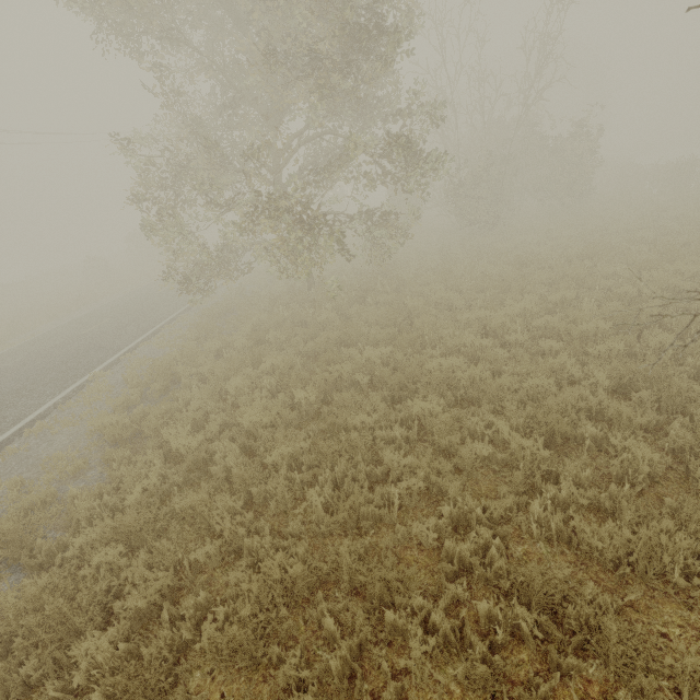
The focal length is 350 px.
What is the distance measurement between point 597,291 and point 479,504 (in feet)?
26.9

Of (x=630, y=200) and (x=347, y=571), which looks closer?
(x=347, y=571)

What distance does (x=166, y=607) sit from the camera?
3861mm

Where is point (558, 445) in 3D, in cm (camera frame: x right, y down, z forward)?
(319, 146, 535)

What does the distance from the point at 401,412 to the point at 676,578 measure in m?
3.83

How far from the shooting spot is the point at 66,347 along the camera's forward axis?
13445 mm

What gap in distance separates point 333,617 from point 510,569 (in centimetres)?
185

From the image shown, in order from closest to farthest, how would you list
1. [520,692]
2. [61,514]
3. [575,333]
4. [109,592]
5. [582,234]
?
[520,692]
[109,592]
[61,514]
[575,333]
[582,234]

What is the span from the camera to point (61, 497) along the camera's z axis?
6090mm

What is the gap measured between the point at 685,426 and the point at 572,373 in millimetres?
1662

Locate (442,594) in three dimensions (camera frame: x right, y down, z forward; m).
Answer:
(0.96, 2.53, 3.62)

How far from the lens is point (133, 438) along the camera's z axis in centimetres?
743

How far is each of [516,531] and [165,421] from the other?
715cm

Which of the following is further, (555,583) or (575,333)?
(575,333)

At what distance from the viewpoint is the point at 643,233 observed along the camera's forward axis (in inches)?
497

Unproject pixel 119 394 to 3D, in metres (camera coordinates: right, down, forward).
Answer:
(-6.20, 1.19, 9.42)

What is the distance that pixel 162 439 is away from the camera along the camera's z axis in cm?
716

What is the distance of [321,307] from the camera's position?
11641 mm

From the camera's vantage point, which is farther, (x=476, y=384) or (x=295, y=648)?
(x=476, y=384)

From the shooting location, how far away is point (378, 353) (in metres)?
8.23

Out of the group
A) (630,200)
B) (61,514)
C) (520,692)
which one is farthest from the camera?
(630,200)
